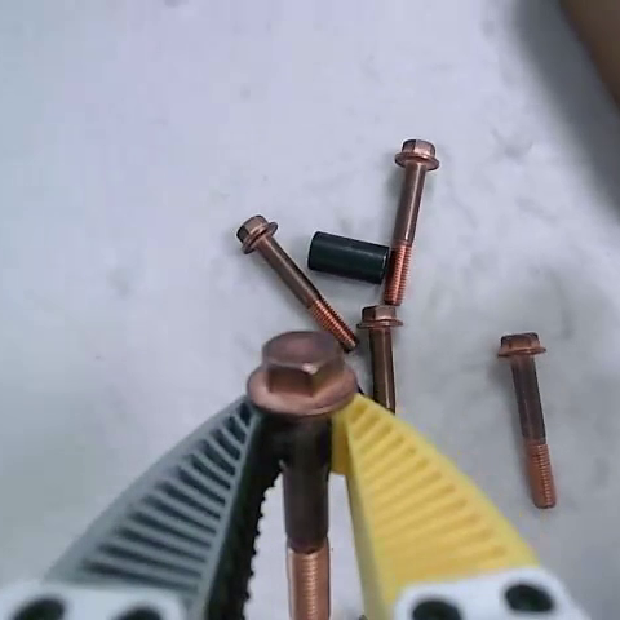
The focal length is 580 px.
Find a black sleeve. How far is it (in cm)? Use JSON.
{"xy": [346, 256], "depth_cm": 26.0}
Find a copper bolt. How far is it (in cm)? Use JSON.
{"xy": [304, 466], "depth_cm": 11.6}
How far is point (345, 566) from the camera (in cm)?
25.3
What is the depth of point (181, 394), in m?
0.272
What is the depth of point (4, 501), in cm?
27.2
